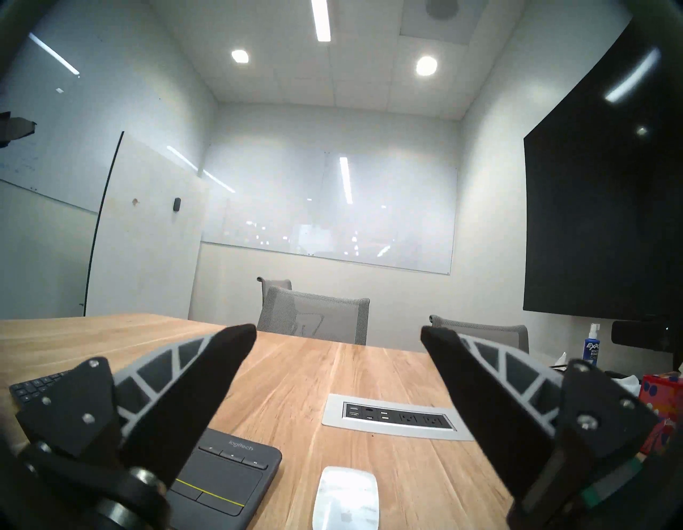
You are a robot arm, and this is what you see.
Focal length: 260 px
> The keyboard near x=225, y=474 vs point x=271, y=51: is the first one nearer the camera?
Yes
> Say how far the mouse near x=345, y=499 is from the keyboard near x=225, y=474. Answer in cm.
About 11cm
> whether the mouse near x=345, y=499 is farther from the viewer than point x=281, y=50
No
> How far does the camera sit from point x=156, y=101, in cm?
About 214cm
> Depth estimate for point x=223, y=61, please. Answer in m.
About 2.42m
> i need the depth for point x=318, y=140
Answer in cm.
About 297cm
